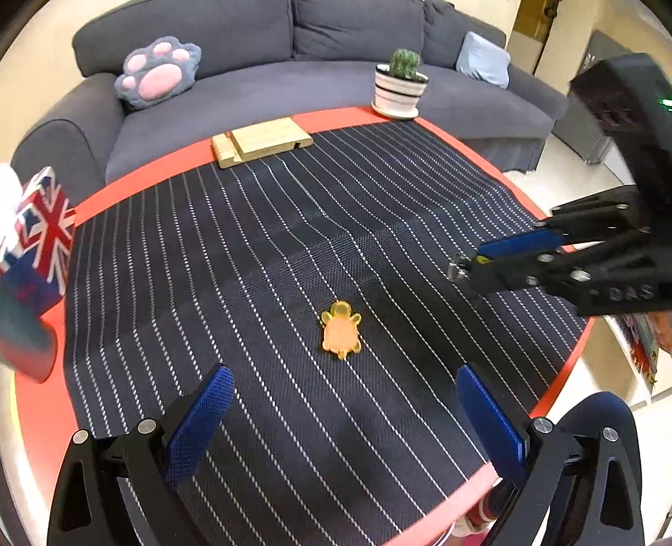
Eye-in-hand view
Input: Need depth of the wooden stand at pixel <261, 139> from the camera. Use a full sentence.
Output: The distance from the camera to the wooden stand at pixel <261, 139> is 0.33 m.
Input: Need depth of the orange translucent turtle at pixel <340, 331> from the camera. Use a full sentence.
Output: The distance from the camera to the orange translucent turtle at pixel <340, 331> is 0.19 m.
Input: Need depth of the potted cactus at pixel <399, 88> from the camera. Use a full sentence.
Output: The distance from the camera to the potted cactus at pixel <399, 88> is 0.38 m.
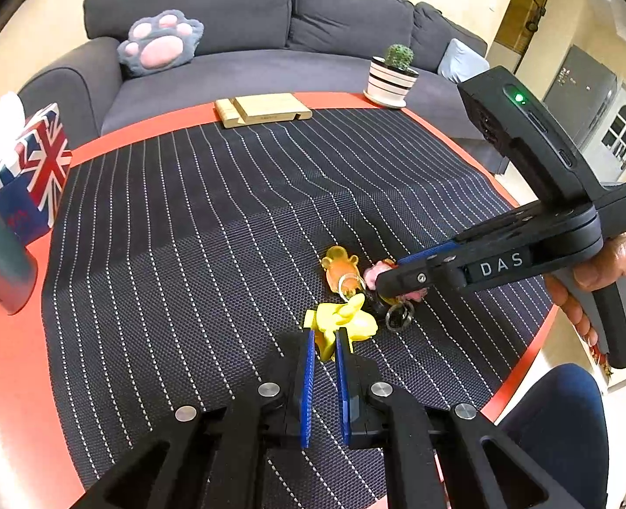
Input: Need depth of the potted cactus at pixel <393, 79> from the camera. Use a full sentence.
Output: The distance from the camera to the potted cactus at pixel <393, 79> is 0.40 m.
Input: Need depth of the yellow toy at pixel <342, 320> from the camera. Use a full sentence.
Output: The distance from the camera to the yellow toy at pixel <342, 320> is 0.12 m.
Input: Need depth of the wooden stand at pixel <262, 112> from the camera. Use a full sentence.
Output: The distance from the camera to the wooden stand at pixel <262, 112> is 0.32 m.
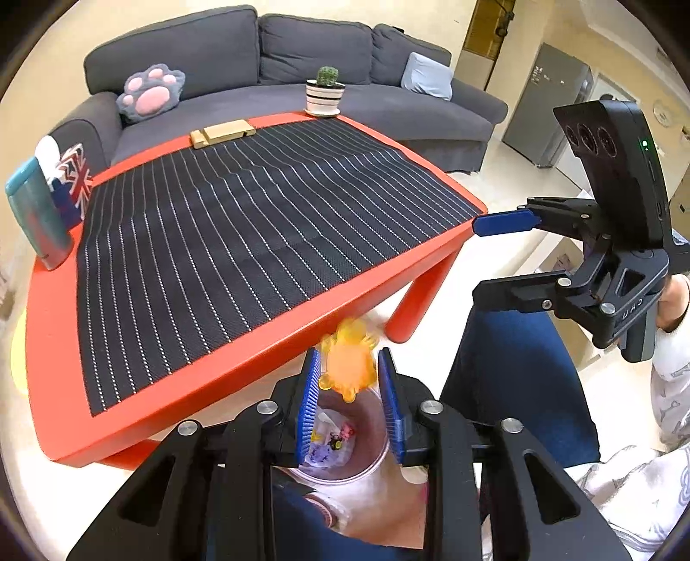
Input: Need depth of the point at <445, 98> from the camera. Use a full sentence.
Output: The distance from the camera to the point at <445, 98> is 1.36 m.
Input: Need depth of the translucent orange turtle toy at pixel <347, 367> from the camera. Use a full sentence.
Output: The distance from the camera to the translucent orange turtle toy at pixel <347, 367> is 0.12 m.
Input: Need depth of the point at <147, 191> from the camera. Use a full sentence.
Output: The distance from the camera to the point at <147, 191> is 0.30 m.
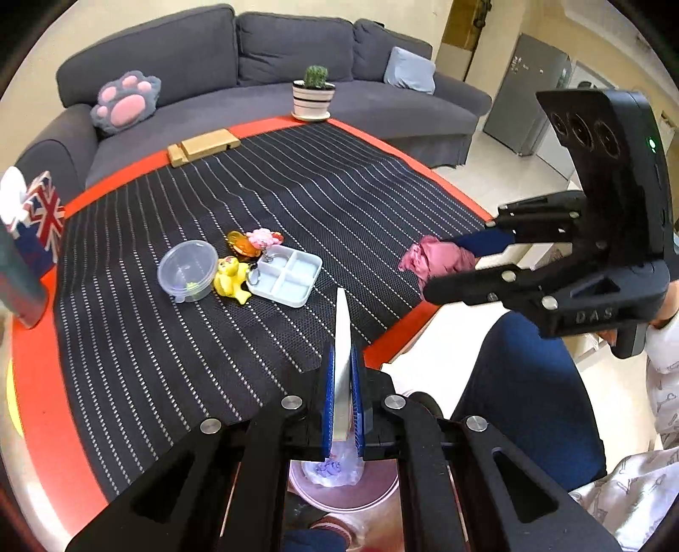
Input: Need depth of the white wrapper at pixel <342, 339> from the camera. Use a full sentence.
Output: The distance from the camera to the white wrapper at pixel <342, 339> is 0.12 m.
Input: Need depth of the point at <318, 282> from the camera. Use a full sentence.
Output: The distance from the camera to the point at <318, 282> is 0.24 m.
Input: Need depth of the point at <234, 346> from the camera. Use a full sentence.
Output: The distance from the camera to the point at <234, 346> is 0.19 m.
